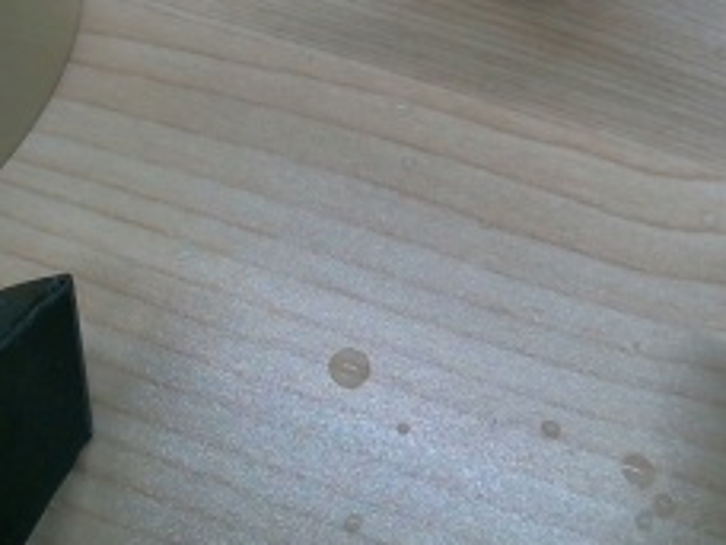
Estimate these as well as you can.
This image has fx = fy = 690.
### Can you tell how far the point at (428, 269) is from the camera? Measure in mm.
~107 mm

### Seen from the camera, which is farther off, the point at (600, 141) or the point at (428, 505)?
The point at (600, 141)

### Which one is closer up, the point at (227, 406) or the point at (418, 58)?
The point at (227, 406)

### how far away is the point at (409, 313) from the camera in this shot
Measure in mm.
~104 mm

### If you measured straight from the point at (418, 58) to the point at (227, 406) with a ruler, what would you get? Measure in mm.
~70 mm

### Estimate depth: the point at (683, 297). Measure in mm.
~106 mm

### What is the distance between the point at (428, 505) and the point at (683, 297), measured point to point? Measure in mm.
~50 mm

